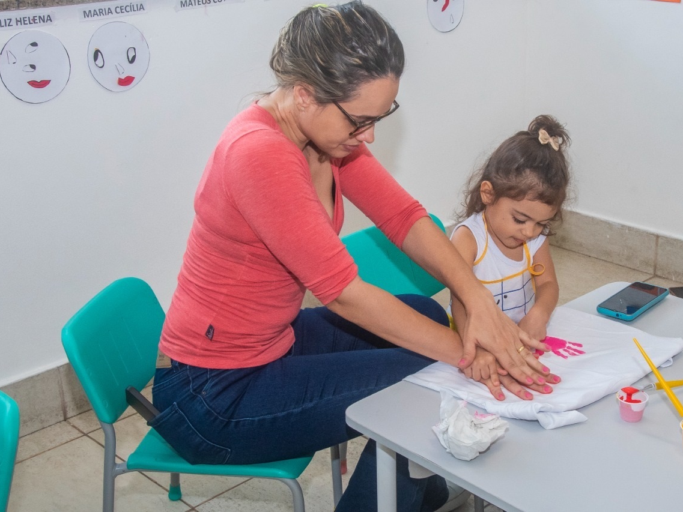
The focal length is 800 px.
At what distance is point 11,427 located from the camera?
1171 millimetres

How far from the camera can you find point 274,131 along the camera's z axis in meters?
1.44

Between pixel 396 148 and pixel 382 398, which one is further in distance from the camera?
pixel 396 148

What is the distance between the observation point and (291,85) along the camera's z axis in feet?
4.83

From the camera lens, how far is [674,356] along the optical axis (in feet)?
4.64

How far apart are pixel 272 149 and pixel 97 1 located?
1.13 metres

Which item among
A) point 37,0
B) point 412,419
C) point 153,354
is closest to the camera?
point 412,419

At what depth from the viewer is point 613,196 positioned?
3444 mm

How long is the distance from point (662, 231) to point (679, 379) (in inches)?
83.8

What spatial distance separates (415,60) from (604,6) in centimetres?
82

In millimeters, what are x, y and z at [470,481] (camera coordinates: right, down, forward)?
(175, 305, 1078)

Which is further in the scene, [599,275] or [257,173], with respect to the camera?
[599,275]

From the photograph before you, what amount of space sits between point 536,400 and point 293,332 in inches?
23.6

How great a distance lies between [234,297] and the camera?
153 cm

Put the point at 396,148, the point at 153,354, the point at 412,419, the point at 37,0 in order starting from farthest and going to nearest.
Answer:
1. the point at 396,148
2. the point at 37,0
3. the point at 153,354
4. the point at 412,419

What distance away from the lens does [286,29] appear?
4.88 feet

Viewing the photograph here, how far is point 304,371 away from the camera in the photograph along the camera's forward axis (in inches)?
59.7

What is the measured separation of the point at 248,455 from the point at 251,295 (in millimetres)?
301

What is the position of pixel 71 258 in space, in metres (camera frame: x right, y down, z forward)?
(-0.81, 0.01, 2.39)

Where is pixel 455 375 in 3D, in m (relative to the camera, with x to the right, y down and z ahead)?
(0.20, 0.21, 1.39)

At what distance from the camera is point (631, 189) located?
336cm

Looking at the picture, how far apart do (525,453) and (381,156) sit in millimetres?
2053

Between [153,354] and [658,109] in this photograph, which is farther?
[658,109]
